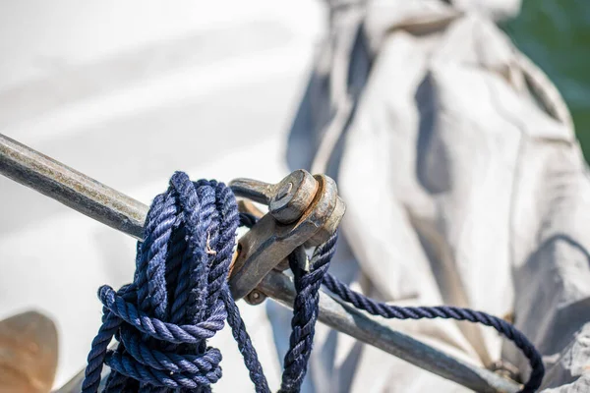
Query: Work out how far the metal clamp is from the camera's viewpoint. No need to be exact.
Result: approx. 54 cm
